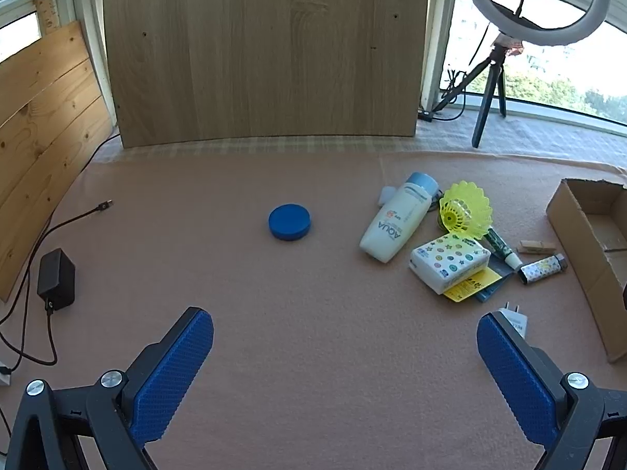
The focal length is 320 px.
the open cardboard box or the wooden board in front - the open cardboard box
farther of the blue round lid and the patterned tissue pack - the blue round lid
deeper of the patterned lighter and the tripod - the tripod
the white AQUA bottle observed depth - 353 mm
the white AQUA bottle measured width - 45 mm
